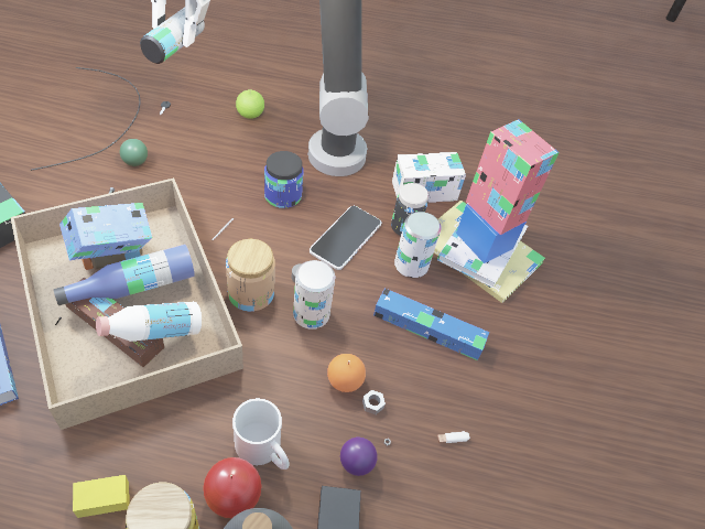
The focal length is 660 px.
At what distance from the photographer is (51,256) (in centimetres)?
120.0

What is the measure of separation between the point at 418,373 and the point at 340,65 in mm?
575

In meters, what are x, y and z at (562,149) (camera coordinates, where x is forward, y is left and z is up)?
(1.542, -0.481, 0.264)

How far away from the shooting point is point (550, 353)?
1.196m

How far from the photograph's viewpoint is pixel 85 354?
108.7cm

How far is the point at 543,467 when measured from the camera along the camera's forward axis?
106.2cm

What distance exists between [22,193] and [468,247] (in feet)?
2.927

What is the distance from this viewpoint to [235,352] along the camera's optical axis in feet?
3.457

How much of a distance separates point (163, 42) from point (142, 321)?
495 mm

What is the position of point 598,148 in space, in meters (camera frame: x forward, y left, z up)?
(1.557, -0.568, 0.269)

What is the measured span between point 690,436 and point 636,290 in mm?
298

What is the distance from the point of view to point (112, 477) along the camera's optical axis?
94.1 centimetres

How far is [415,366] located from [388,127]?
0.622 meters

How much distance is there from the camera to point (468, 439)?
42.12 inches

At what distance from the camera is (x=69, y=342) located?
1097 mm

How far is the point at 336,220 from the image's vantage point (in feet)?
4.344

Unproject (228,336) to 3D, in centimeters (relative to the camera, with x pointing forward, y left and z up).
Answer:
(113.0, 21.4, -12.5)
